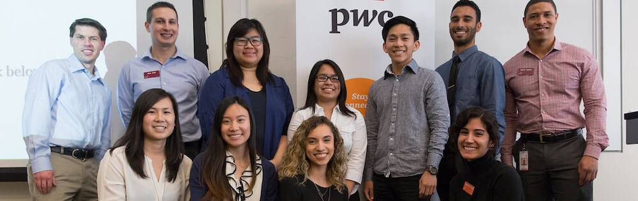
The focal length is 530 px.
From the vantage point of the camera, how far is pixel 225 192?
2518 mm

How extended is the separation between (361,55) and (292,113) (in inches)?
26.4

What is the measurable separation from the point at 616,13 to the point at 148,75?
11.3 ft

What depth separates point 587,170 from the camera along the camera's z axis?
2807 millimetres

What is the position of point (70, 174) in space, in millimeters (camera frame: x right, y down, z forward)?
(-1353, 403, 2887)

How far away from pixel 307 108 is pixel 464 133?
0.90 m

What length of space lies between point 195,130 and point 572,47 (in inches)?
87.4

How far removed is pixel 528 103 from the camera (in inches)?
121

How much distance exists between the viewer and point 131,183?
8.21 ft

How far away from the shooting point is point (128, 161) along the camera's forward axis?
8.29 ft

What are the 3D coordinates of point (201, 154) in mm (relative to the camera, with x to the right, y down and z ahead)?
(-575, 266, 2605)

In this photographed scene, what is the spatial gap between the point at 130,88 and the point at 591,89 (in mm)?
2616

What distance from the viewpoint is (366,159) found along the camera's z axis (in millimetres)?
3068

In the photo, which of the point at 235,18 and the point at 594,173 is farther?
the point at 235,18

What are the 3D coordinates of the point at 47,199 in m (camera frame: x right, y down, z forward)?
(-1.45, 0.53, 2.84)

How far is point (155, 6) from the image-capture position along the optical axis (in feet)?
10.3

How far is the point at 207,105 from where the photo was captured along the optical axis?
9.34 feet

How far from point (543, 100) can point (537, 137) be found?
0.21m

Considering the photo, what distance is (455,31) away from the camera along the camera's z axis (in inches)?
127

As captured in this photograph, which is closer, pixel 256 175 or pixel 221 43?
pixel 256 175
